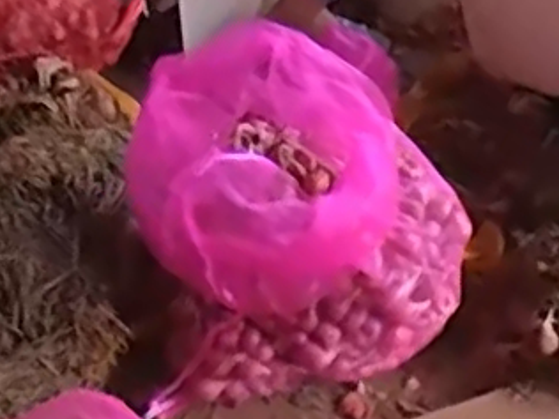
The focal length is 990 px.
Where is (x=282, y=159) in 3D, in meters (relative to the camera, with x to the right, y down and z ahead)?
(0.003, -0.056, 1.122)

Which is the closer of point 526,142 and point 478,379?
point 478,379

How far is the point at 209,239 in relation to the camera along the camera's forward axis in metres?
1.013

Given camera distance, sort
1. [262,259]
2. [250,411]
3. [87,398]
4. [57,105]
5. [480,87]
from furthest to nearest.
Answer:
[480,87], [57,105], [250,411], [262,259], [87,398]

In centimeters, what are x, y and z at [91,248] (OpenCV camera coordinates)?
(-23.1, 4.8, 121.4)

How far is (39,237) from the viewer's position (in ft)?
3.918

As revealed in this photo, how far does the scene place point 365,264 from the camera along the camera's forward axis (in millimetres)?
1029

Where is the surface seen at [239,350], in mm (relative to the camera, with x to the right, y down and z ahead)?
(-44, 154, 1089)

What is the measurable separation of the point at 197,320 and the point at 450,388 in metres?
0.300

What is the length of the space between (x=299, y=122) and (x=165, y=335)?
33.7cm

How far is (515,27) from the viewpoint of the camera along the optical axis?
5.033 feet

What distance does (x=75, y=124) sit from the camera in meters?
1.353

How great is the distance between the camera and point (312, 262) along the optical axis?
98.8cm

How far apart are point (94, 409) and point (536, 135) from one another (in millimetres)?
925

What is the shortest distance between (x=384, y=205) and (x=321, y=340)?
16.4 cm

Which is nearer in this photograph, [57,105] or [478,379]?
[478,379]

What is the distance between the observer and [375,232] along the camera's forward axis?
3.373ft

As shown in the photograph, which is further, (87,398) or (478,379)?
(478,379)

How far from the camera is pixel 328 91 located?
109.2 centimetres

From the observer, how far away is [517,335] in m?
1.154

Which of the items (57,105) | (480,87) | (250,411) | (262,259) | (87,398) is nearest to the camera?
(87,398)

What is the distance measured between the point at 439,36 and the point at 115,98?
2.027ft

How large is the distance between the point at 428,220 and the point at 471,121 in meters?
0.480
